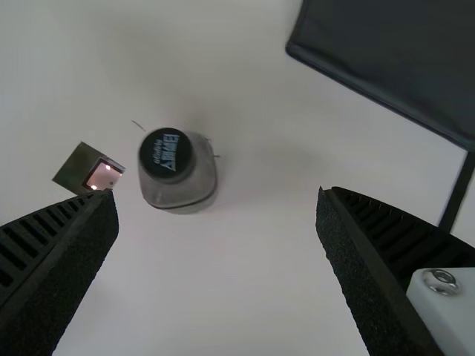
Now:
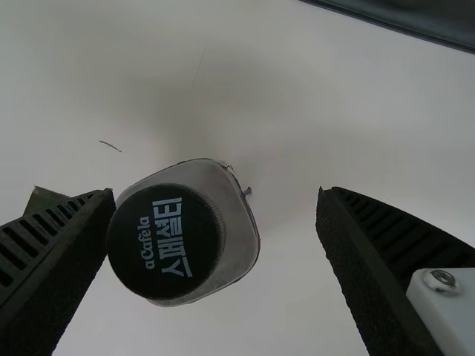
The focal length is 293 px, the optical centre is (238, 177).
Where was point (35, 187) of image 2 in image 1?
[81, 142]
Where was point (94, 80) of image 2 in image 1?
[139, 80]
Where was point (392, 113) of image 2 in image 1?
[339, 145]
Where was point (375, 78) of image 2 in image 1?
[332, 119]
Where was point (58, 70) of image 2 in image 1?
[117, 69]
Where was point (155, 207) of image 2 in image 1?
[166, 137]
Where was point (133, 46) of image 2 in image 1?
[171, 63]
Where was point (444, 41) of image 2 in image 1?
[386, 105]
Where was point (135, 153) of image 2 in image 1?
hidden
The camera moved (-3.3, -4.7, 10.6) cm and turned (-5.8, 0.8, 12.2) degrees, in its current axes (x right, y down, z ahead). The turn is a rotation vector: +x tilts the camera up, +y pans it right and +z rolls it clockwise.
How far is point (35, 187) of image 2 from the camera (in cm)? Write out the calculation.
In image 1: (81, 142)
Lens distortion: small
With the camera's turn undone = (81, 142) rotated by (5.8, -0.8, -12.2) degrees = (67, 147)
Parallax in y = 147 - 187 = -40 px
Pixels from centre = 147 - 177 = -30 px
Depth = (focal length * move down - pixels from centre * move ahead) / parallax = (293 * (-4.7) - (-30) * 10.6) / (-40) = (-1377.1 - (-318)) / (-40) = -1059.1 / (-40) = 26.5 cm
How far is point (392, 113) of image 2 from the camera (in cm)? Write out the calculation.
In image 1: (339, 145)
Lens distortion: small
With the camera's turn undone = (339, 145) rotated by (5.8, -0.8, -12.2) degrees = (324, 94)
Parallax in x = 324 - 392 = -68 px
Pixels from centre = 324 - 238 = 86 px
Depth = (focal length * move right - pixels from centre * move ahead) / parallax = (293 * (-3.3) - 86 * 10.6) / (-68) = (-966.9 - 911.6) / (-68) = -1878.5 / (-68) = 27.6 cm
